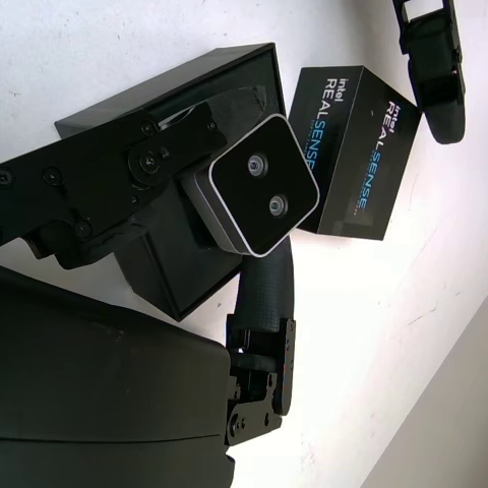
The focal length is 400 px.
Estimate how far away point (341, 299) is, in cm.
33.7
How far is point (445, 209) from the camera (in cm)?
45.1
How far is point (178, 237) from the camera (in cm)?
14.9
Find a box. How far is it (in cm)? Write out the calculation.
Pixel: (355, 126)
Opposite edges: (322, 233), (367, 69)
Apparent size = √((367 - 322)² + (233 - 69)²) = 170 px
Real size ≈ 9.3 cm
Depth = focal length · real size / apparent size = 400 · 9.3 / 170 = 21.9 cm
